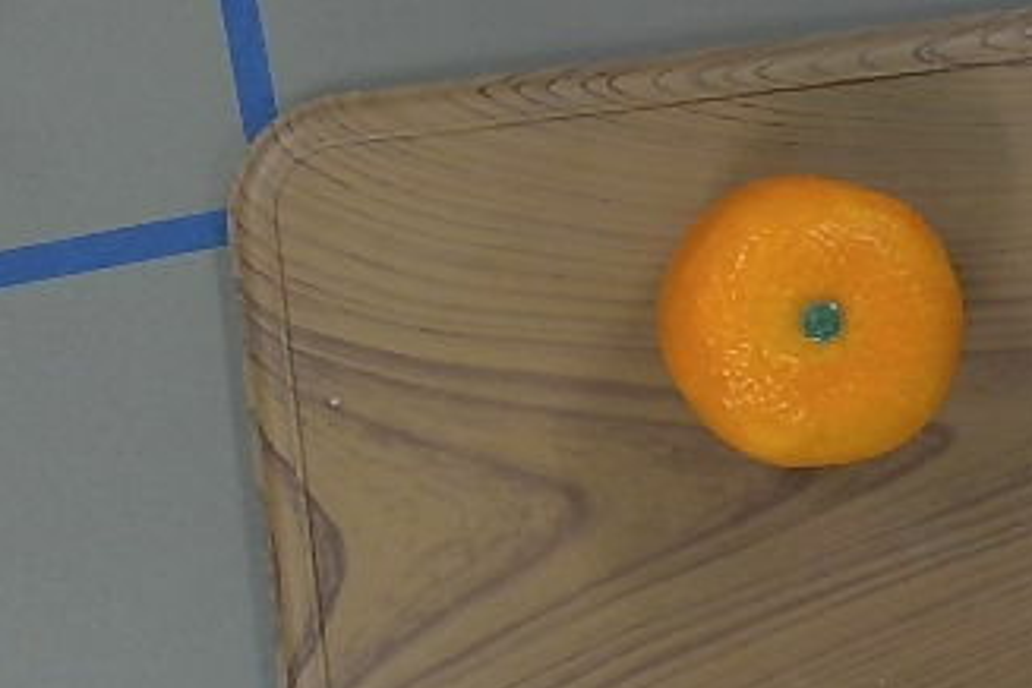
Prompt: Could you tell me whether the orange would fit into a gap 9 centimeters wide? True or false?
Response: True

